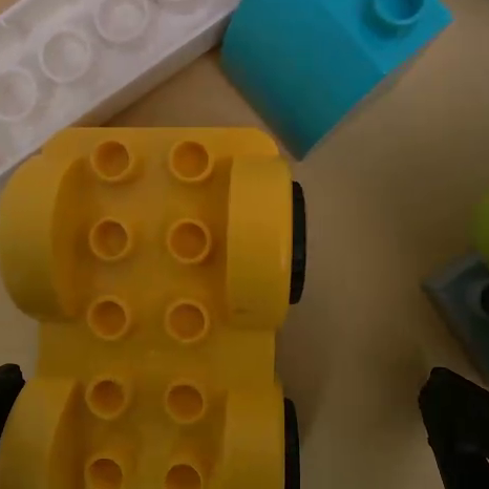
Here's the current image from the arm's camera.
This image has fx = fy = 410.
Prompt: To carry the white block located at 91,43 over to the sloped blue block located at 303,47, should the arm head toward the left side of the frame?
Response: no

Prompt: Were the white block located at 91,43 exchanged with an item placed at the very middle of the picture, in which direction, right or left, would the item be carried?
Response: left

